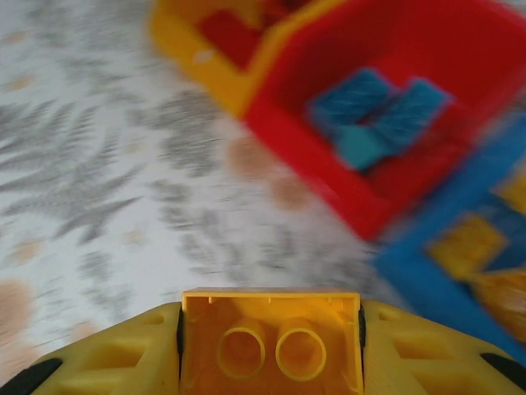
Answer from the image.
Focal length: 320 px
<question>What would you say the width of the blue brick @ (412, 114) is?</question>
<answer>3.2 cm.</answer>
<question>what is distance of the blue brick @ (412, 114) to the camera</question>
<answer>24.1 cm.</answer>
